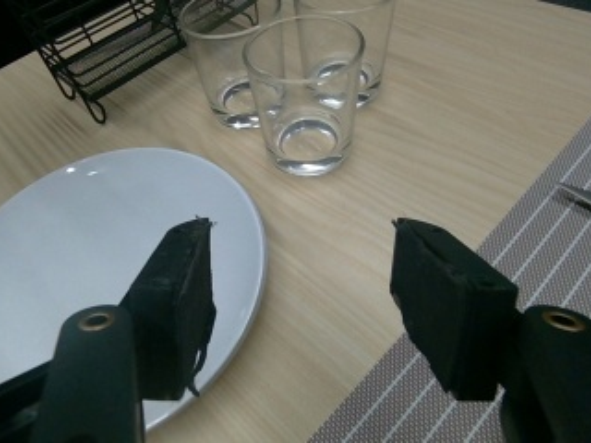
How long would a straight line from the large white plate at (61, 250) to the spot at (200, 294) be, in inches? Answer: 8.9
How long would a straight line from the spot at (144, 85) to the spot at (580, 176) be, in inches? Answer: 14.3
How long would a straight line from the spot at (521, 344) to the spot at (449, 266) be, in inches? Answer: 0.7
